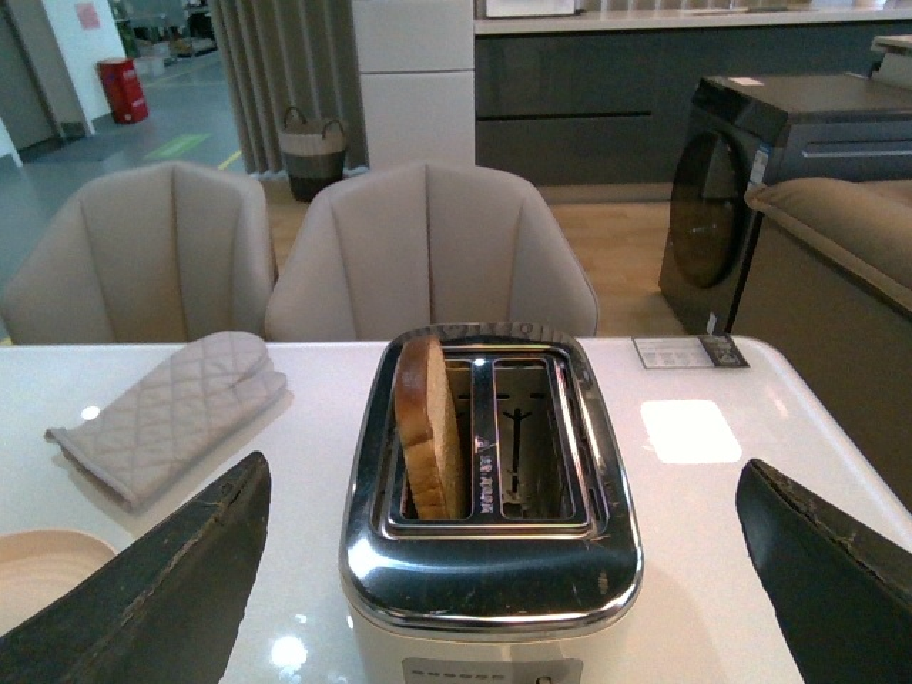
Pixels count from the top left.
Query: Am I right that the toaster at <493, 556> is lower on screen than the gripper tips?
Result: Yes
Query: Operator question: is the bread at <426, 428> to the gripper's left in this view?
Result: Yes
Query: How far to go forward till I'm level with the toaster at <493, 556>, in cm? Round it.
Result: 11
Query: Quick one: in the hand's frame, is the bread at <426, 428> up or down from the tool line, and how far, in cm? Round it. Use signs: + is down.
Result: 12
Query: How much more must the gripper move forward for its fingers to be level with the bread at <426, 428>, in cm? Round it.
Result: 17
